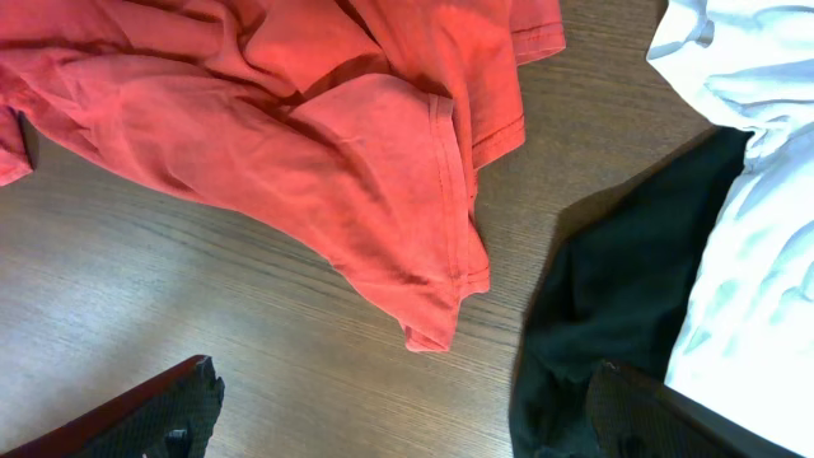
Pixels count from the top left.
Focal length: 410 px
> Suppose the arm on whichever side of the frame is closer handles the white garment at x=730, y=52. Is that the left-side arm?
No.
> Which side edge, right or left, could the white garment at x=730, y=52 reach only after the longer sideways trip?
Left.
